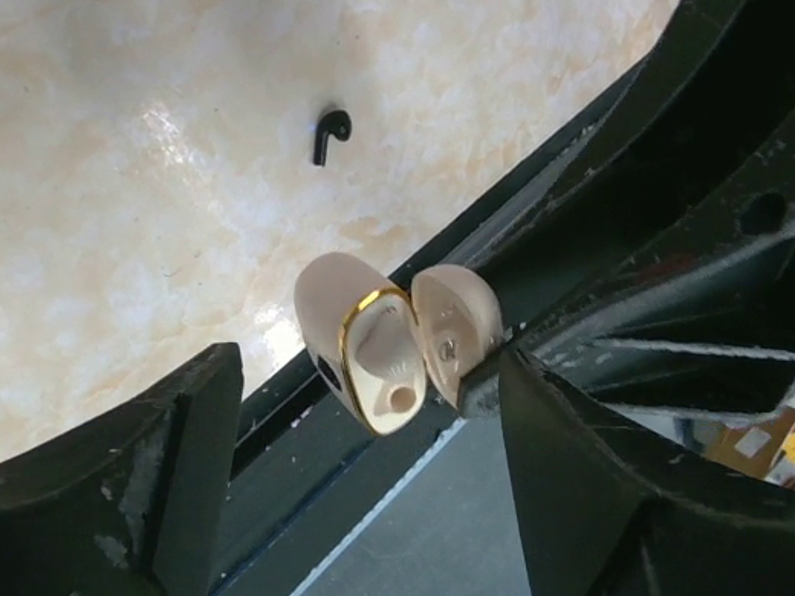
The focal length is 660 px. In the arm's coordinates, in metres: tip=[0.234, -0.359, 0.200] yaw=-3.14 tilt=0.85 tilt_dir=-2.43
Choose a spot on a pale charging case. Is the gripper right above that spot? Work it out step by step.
Pale charging case: pixel (393, 340)
Where the gripper would land: (334, 348)
Error right in the image ~ 0.011 m
Error up in the image ~ 0.001 m
Image right, in the arm's axes = (cos(yaw), sin(yaw)) = (cos(-3.14), sin(-3.14)) = (-1.000, -0.002)
Image up, in the arm's axes = (-sin(yaw), cos(yaw)) = (0.002, -1.000)
Move = error right * image right + error up * image up = 0.011 * (-1.000, -0.002) + 0.001 * (0.002, -1.000) = (-0.011, -0.001) m
Goal = tip + move = (0.234, -0.359) + (-0.011, -0.001) = (0.223, -0.360) m
Length of the move = sqrt((-0.011)**2 + (-0.001)**2) = 0.011 m
Lined up (within 0.02 m)? 0.011 < 0.02, so yes
